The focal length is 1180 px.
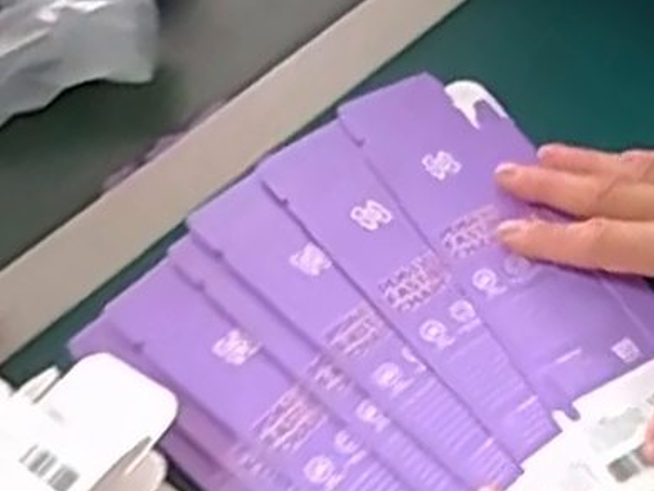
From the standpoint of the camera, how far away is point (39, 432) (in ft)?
1.372

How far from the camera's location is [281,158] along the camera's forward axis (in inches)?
20.70

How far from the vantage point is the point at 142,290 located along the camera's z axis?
19.49 inches

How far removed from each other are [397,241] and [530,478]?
117 mm

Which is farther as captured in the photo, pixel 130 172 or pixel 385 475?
pixel 130 172

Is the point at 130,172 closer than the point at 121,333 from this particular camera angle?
No

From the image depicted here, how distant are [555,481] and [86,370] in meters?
0.171

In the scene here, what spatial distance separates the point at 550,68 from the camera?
0.640 meters

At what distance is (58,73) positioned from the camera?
573 mm

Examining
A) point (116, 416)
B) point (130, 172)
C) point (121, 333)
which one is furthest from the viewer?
point (130, 172)

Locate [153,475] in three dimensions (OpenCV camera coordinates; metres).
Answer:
(-0.059, 0.080, 0.438)

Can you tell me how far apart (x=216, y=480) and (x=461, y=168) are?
0.537 ft

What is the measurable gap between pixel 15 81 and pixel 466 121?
21.2cm

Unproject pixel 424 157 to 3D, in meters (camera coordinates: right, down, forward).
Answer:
(0.043, -0.039, 0.514)

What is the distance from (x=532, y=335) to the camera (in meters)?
0.453

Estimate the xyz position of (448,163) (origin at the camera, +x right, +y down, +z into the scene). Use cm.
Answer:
(5.3, -3.5, 50.9)

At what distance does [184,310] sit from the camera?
0.485m

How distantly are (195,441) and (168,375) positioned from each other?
30 mm

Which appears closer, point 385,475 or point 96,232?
point 385,475

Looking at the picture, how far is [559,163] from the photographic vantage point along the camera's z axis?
491 mm

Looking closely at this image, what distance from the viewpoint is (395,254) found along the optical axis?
48.4cm

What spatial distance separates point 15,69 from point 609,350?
1.003ft

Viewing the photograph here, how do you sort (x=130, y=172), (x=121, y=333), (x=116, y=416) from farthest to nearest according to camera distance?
(x=130, y=172)
(x=121, y=333)
(x=116, y=416)
